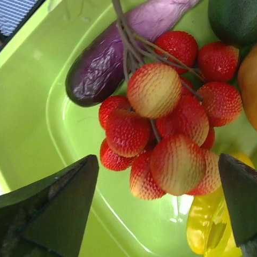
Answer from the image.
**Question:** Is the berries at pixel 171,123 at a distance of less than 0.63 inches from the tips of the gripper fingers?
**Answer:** No.

